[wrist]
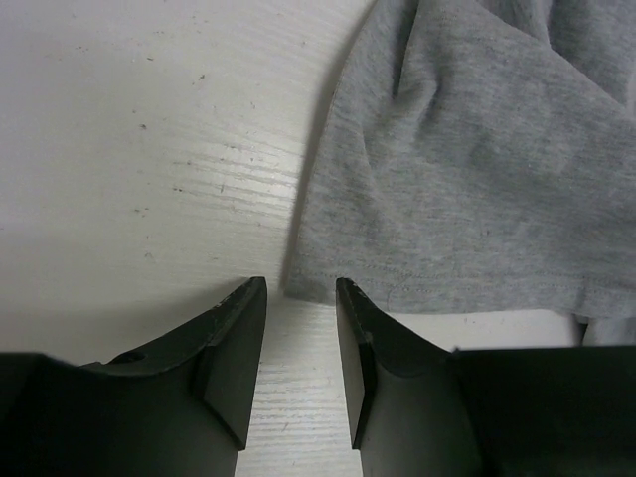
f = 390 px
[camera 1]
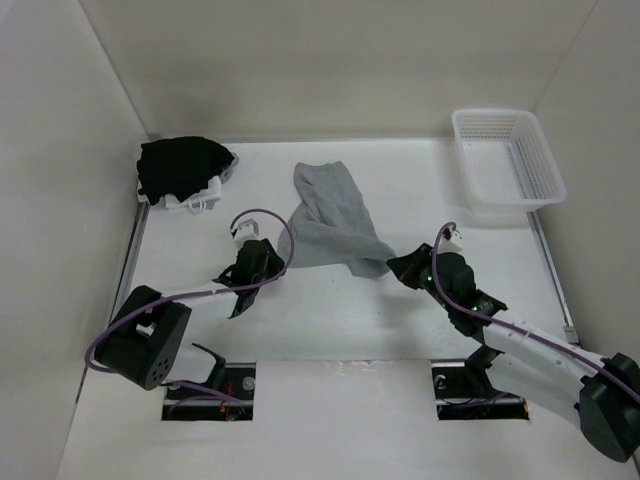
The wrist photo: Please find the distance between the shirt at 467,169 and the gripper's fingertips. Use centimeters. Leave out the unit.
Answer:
10.9
